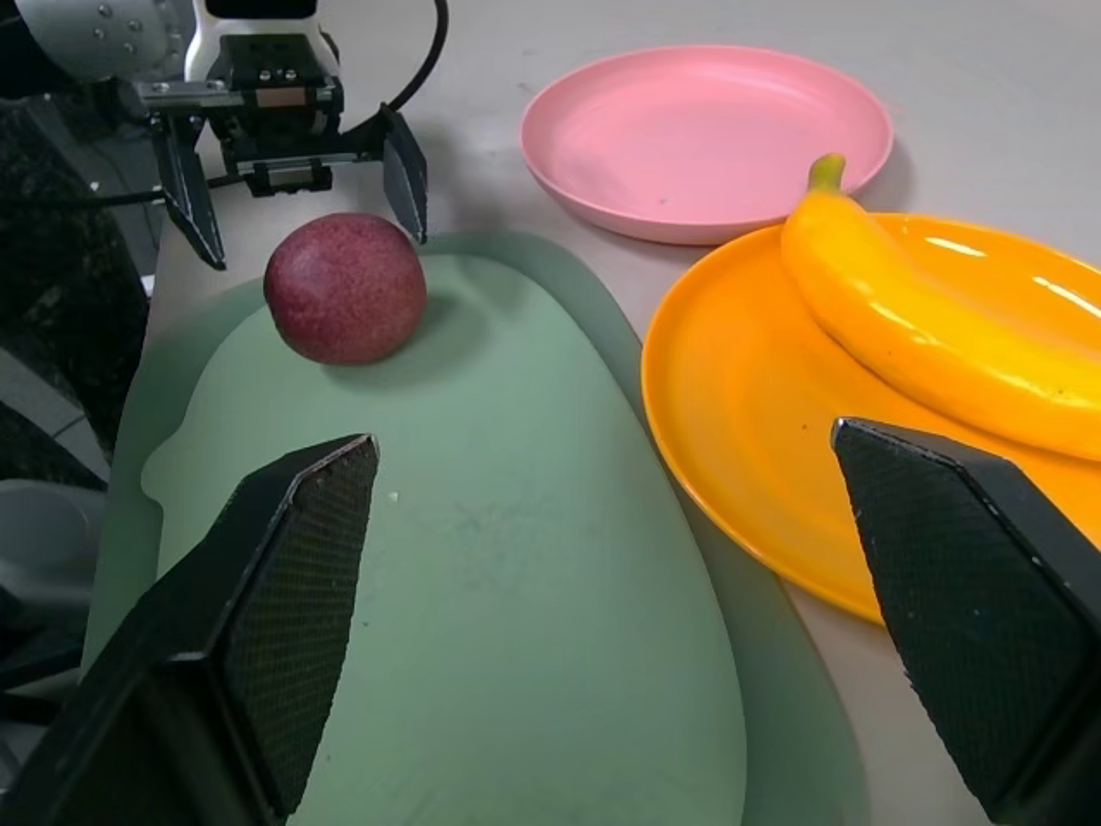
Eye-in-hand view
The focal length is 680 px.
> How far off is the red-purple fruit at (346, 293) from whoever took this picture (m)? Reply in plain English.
The z-distance from the camera to the red-purple fruit at (346, 293) is 0.255m.
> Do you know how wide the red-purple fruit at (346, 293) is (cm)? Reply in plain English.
The breadth of the red-purple fruit at (346, 293) is about 6.0cm.
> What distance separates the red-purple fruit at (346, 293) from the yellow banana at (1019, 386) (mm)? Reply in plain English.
Measured in 3D, the distance from the red-purple fruit at (346, 293) to the yellow banana at (1019, 386) is 236mm.
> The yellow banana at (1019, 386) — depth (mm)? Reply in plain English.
The range from the camera to the yellow banana at (1019, 386) is 221mm.
